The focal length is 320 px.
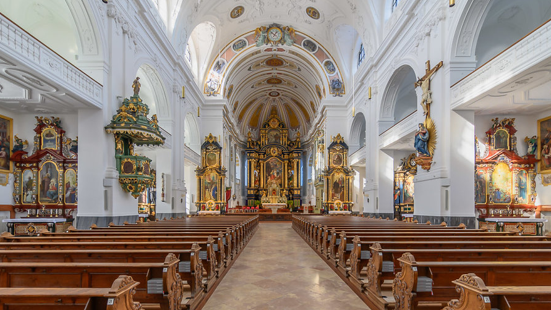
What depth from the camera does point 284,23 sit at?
19.1 m

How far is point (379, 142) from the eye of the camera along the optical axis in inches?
537

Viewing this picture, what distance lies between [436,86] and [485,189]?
10.3 feet

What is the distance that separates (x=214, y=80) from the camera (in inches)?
790

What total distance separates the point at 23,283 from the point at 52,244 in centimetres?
144

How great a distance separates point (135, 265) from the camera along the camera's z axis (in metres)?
2.68

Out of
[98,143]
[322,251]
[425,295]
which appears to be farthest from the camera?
[98,143]

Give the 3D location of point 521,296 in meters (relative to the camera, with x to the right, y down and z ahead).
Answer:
(1.59, 0.91, 2.03)

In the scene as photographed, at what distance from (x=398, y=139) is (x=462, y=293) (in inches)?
396

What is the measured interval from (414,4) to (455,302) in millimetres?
9735

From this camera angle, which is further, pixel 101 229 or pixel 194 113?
pixel 194 113

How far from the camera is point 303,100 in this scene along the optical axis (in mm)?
28842

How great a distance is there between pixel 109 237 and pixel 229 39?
1639cm

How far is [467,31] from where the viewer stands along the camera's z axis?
7.90 metres

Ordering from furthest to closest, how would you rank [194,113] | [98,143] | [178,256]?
[194,113] → [98,143] → [178,256]

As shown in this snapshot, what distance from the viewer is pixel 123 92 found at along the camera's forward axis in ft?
29.7

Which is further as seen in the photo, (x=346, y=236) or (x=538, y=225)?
(x=538, y=225)

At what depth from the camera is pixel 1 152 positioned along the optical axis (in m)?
8.62

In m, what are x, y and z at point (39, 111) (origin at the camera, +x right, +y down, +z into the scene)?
(-6.30, -1.16, 8.68)

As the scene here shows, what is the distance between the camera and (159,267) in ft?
8.99

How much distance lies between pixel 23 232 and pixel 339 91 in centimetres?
1708

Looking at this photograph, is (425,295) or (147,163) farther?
(147,163)

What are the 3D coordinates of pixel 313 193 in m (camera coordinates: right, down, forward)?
(3.17, 3.26, 26.72)
